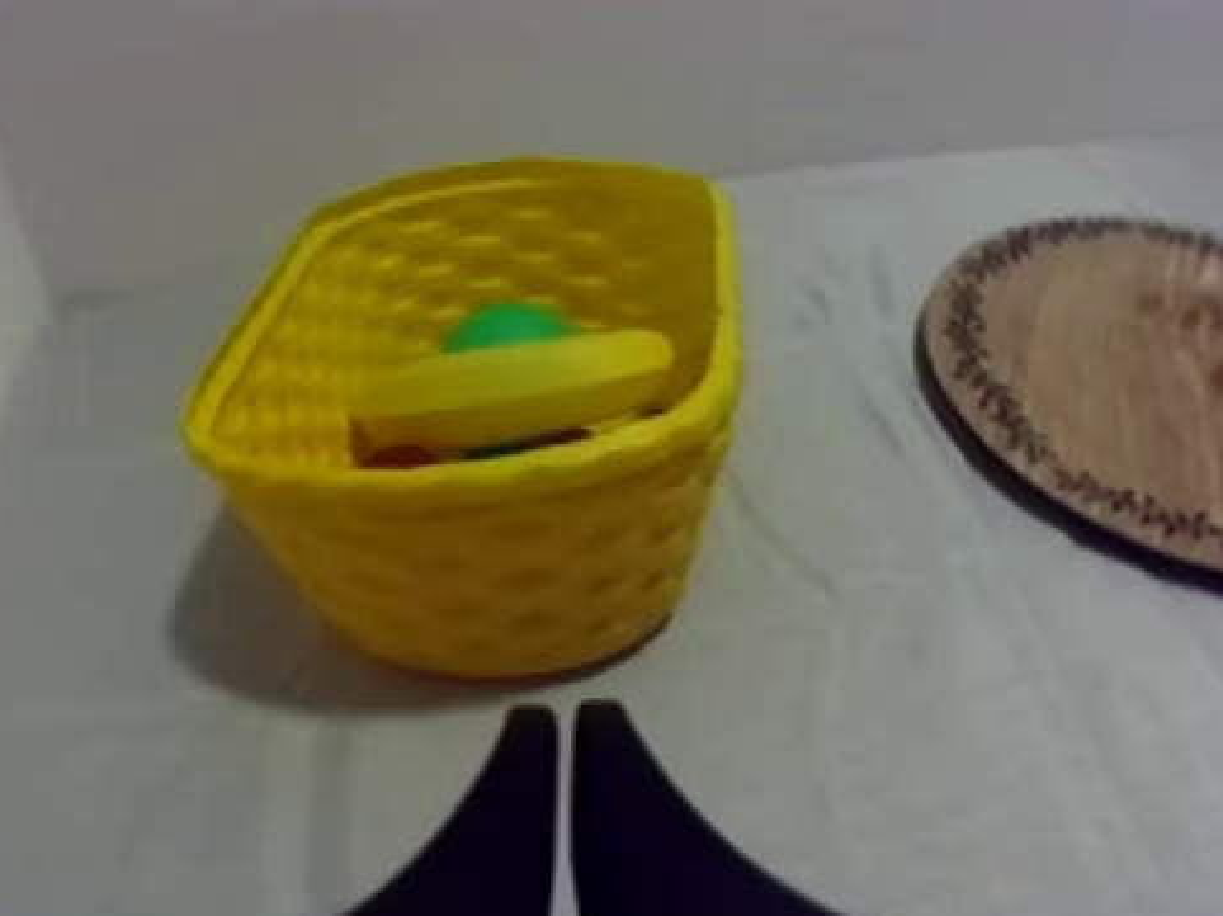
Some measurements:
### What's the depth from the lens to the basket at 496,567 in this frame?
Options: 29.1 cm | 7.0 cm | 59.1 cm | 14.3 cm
29.1 cm

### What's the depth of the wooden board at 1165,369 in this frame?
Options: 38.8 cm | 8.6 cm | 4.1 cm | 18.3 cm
38.8 cm

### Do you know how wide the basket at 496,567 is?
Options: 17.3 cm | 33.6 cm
17.3 cm

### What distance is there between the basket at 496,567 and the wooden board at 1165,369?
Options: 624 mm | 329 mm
329 mm

